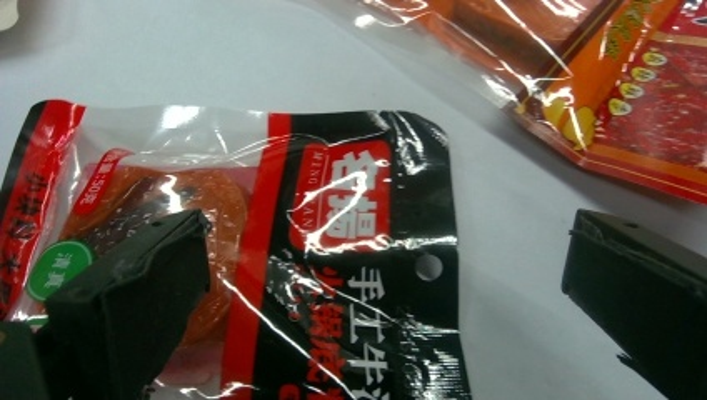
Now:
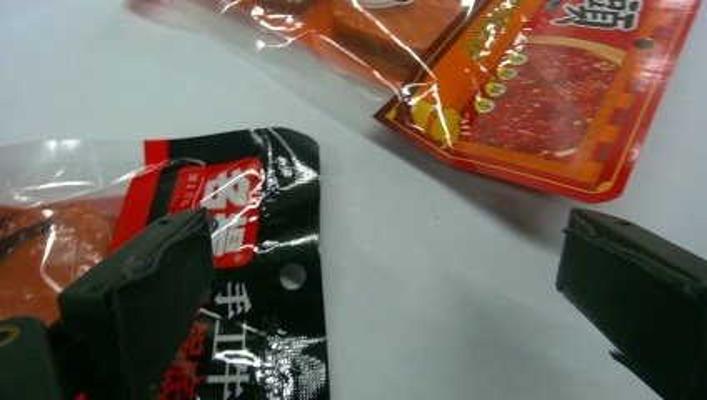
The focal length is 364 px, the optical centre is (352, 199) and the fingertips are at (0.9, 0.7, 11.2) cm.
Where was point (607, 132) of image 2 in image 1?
out of view
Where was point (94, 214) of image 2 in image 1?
[230, 184]
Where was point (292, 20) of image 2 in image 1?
out of view
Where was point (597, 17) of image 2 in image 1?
out of view
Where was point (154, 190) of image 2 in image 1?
[283, 165]
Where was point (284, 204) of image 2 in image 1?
[414, 192]
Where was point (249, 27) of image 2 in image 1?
[361, 3]
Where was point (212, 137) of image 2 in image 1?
[335, 115]
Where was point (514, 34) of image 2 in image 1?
[651, 32]
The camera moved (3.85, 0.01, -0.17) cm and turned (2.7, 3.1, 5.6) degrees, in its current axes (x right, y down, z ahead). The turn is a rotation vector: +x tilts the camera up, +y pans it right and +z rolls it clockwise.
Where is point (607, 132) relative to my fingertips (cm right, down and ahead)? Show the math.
In image 1: out of view, so can't triangulate
Depth by eye ≈ 12.5 cm
Right of the camera = (x − centre x) × depth ÷ focal length = (607 − 352) × 12.5 ÷ 364 = 8.8 cm
Down from the camera = (y − centre y) × depth ÷ focal length = (132 − 199) × 12.5 ÷ 364 = -2.3 cm
Offset = (right, down, depth) − fingertips = (8.8, -2.3, 12.5) − (0.9, 0.7, 11.2) = (7.9, -3.0, 1.3) cm
Between the fingers? no
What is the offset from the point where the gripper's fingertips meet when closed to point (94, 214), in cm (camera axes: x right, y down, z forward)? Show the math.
In image 1: (230, 184)
Lens distortion: small
Without the rotation = (230, 184) rotated by (-2.7, -3.1, -5.6) degrees = (208, 214)
Disparity in x = 208 − 94 = 114 px
Pixels from centre = 208 − 352 = -144 px
Depth = (focal length × move right − pixels from centre × move ahead) ÷ disparity = (364 × 3.85 − (-144) × (-0.17)) ÷ 114 = (1401.4 − 24.48) ÷ 114 = 1376.92 ÷ 114 = 12.1 cm
Right of the camera = (x − centre x) × depth ÷ focal length = (94 − 352) × 12.1 ÷ 364 = -8.6 cm
Down from the camera = (y − centre y) × depth ÷ focal length = (214 − 199) × 12.1 ÷ 364 = 0.5 cm
Offset = (right, down, depth) − fingertips = (-8.6, 0.5, 12.1) − (0.9, 0.7, 11.2) = (-9.5, -0.2, 0.9) cm
Between the fingers? no
